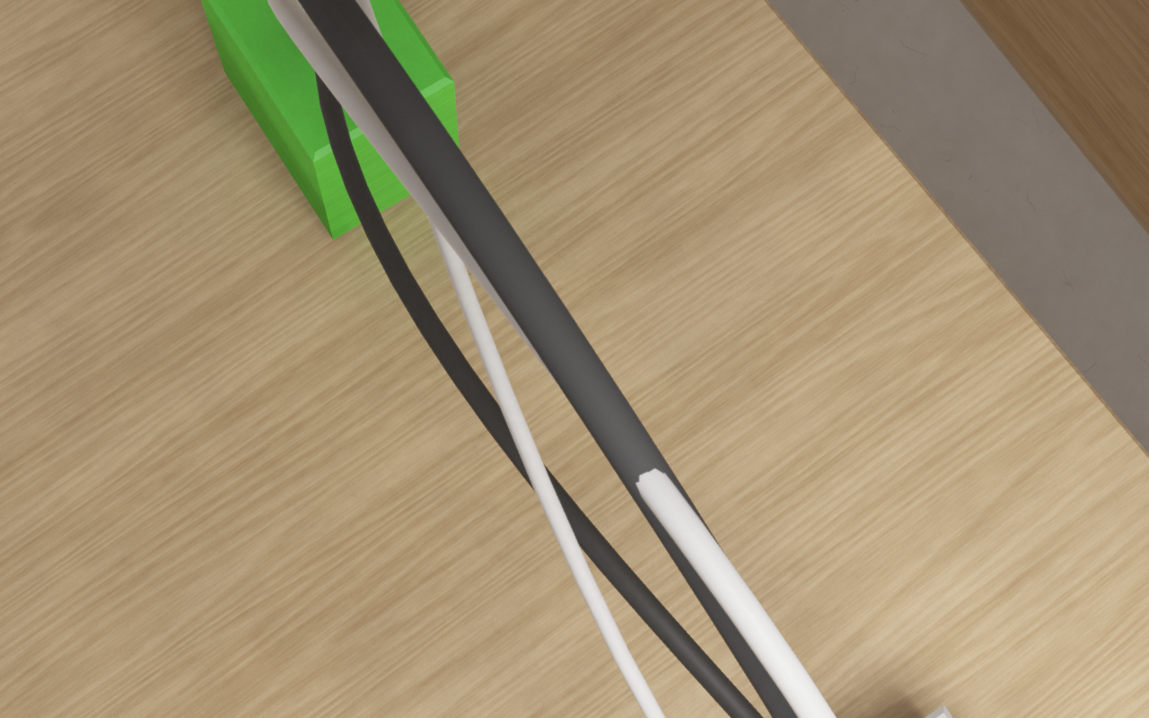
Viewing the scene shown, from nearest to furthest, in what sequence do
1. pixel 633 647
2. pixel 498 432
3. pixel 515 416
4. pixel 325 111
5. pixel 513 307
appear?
pixel 513 307 → pixel 515 416 → pixel 498 432 → pixel 325 111 → pixel 633 647

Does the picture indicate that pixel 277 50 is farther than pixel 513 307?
Yes

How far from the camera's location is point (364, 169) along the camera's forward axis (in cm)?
67.9

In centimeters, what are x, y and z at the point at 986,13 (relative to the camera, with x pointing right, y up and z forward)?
(27.7, 23.3, 140.3)

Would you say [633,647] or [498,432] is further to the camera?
[633,647]

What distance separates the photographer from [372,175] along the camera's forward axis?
688 mm

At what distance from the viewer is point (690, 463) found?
2.300ft

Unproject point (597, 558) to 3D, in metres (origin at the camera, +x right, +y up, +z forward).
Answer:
(0.006, -0.050, 0.527)

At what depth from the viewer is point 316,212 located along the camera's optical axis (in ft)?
2.355

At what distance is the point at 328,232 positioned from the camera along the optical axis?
0.718 metres

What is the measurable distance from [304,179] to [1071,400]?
27.0 centimetres

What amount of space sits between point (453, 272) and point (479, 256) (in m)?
0.058

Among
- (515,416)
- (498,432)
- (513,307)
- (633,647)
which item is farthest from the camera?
(633,647)

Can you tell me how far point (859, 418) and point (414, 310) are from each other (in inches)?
8.04

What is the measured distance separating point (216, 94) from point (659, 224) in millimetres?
162

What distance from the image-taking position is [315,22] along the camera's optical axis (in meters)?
0.425

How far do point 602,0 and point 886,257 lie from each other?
13.8cm

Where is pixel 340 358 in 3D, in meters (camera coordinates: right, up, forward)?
(-0.079, 0.000, 0.708)

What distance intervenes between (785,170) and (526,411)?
4.95 inches

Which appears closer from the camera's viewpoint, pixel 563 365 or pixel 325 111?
pixel 563 365

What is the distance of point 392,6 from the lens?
664mm

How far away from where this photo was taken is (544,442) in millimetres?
702

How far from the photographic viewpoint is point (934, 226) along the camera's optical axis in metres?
0.727
